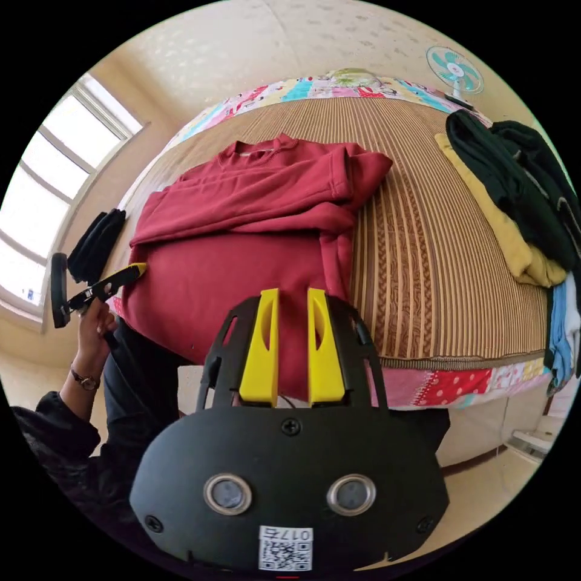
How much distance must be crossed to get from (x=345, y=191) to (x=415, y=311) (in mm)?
128

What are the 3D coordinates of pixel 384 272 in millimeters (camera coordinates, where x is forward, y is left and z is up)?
(144, -87, 24)

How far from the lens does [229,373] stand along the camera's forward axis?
0.217 feet

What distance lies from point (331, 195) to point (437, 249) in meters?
0.124

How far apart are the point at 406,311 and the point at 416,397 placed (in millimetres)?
86

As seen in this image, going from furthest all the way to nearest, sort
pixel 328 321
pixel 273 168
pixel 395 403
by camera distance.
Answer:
pixel 273 168 → pixel 395 403 → pixel 328 321

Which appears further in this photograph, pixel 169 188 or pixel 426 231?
pixel 169 188

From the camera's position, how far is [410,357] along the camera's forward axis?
0.388 ft

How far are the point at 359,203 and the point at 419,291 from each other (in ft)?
0.352

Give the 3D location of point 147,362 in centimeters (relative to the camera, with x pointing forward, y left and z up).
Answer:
(28.1, 32.2, -14.4)

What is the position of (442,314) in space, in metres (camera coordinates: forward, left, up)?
(0.119, -0.137, -0.015)

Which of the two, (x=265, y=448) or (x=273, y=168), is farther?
(x=273, y=168)

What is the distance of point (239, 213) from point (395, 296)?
0.185m

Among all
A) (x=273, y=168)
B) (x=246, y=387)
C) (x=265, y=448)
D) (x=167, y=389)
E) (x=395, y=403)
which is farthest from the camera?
(x=167, y=389)

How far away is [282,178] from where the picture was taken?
17.1 centimetres

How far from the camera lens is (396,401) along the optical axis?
0.414 ft

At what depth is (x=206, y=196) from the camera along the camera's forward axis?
21.3 cm

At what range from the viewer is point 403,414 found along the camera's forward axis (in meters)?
0.136

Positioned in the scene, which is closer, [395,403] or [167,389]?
[395,403]

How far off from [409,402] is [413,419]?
0.039 m

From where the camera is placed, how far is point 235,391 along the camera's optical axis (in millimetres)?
61

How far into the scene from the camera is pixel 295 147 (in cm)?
22.0

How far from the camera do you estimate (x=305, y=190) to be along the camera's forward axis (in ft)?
0.515
